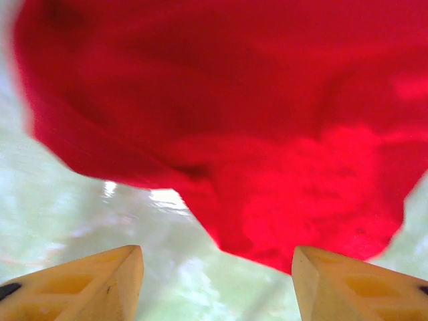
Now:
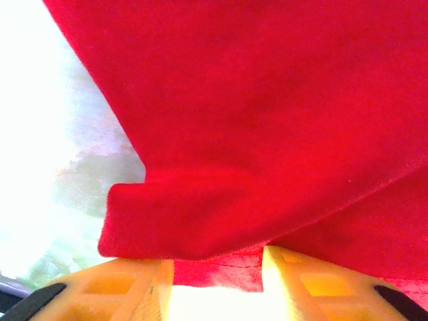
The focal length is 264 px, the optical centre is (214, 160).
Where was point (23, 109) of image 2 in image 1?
[60, 207]
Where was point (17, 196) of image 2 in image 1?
[38, 260]
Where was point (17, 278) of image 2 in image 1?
out of view
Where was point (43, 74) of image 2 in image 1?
[78, 190]
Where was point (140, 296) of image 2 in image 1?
on the gripper
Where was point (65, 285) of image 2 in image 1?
on the gripper
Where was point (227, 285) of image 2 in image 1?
[176, 287]
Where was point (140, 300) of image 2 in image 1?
on the gripper
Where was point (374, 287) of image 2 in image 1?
on the gripper
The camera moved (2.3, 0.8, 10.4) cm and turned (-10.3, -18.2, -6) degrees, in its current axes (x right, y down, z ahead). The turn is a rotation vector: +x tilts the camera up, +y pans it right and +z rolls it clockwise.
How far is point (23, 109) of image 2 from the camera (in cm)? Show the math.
In image 1: (60, 207)
Lens distortion: small
With the camera's turn undone = (60, 207) rotated by (10.3, 18.2, 6) degrees = (157, 146)
Disparity in x = 157 - 23 = 134 px
Pixels from centre = 157 - 214 = -57 px
Depth = (focal length · move right - pixels from centre · move ahead) / disparity = (264 · 2.3 - (-57) · 10.4) / 134 = (607.2 - (-592.8)) / 134 = 1200 / 134 = 9.0 cm
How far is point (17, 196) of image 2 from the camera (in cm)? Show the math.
In image 1: (38, 260)
Lens distortion: small
With the camera's turn undone = (38, 260) rotated by (10.3, 18.2, 6) degrees = (140, 187)
Disparity in x = 140 - 17 = 123 px
Pixels from centre = 140 - 214 = -74 px
Depth = (focal length · move right - pixels from centre · move ahead) / disparity = (264 · 2.3 - (-74) · 10.4) / 123 = (607.2 - (-769.6)) / 123 = 1376.8 / 123 = 11.2 cm
